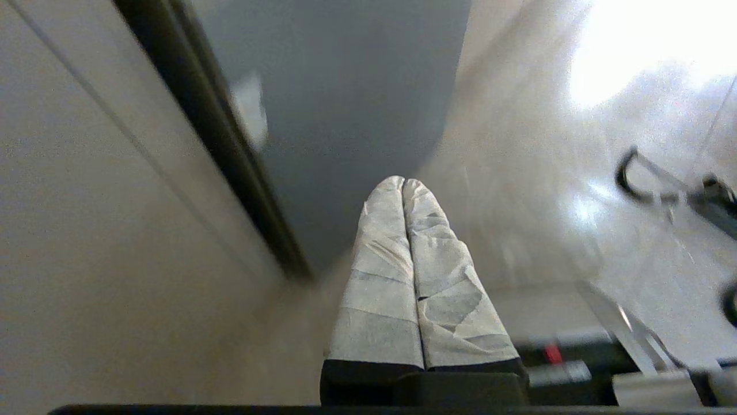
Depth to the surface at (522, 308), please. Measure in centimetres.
89.2 cm

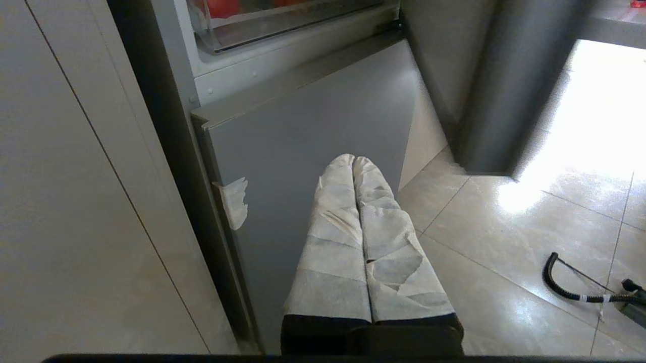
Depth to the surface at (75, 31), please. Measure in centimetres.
36.8 cm

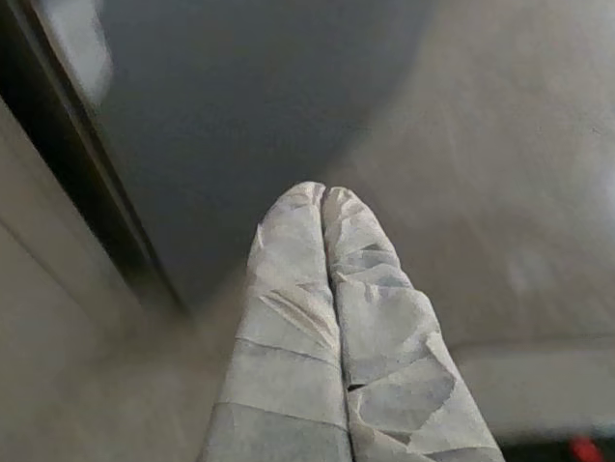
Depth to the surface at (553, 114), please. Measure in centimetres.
114.3 cm

